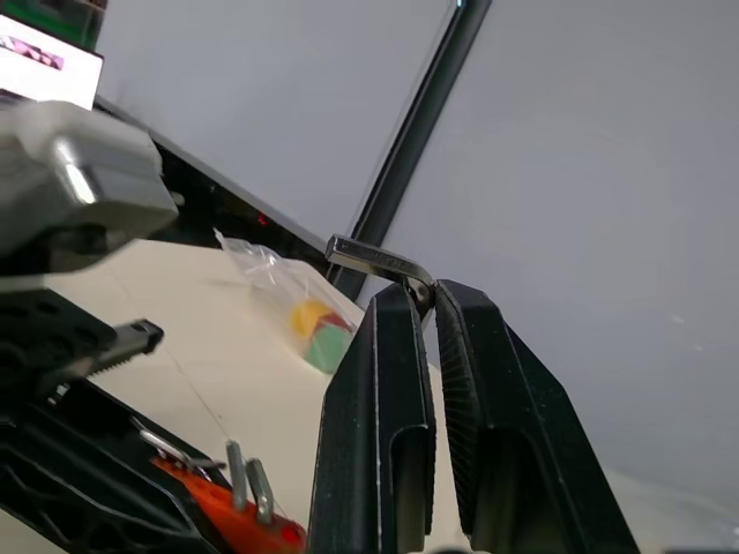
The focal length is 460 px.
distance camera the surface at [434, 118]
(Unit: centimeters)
83.1cm.
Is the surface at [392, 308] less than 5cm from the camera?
No.
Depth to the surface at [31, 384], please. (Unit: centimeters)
10.3cm.
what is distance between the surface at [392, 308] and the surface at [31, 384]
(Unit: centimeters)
8.6cm.
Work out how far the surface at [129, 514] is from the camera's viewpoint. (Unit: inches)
3.8in.
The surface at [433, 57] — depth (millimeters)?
821mm.
